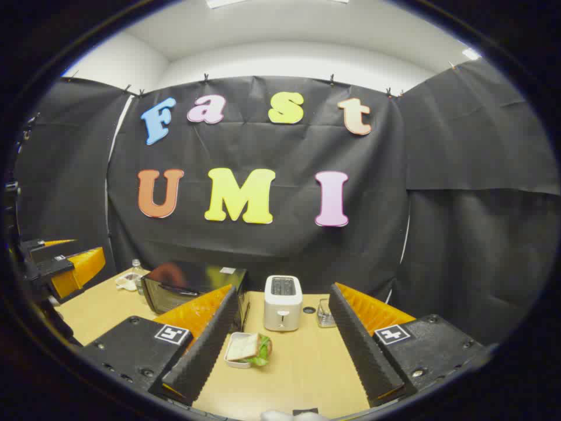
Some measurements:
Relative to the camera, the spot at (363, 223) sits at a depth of 881 mm.
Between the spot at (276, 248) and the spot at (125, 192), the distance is 1038 mm.
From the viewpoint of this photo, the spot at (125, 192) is 892 mm away.
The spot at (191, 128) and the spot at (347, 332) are 1151 mm apart.
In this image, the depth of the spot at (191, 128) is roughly 888 mm.
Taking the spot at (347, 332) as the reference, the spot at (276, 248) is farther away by 819 mm.
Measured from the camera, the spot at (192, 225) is 927 mm away.
